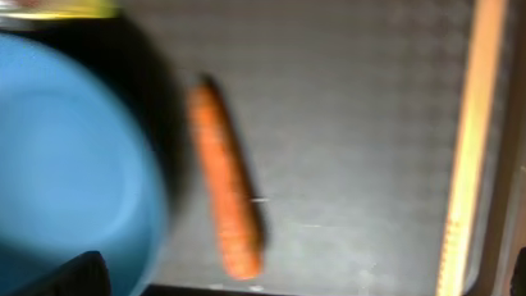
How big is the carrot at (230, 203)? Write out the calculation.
Real span: about 13.5 cm
Edge pixels: (202, 82), (248, 278)
Span in pixels = sqrt((248 - 202)^2 + (278 - 82)^2) = 201 px
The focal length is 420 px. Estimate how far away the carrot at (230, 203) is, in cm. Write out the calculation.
Depth = focal length * real span / span in pixels = 420 * 13.5 / 201 = 28.2 cm
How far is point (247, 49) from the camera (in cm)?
26.4
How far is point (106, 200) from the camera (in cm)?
30.7
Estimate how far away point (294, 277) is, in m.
0.309
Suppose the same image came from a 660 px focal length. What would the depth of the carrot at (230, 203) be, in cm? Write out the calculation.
Depth = focal length * real span / span in pixels = 660 * 13.5 / 201 = 44.3 cm
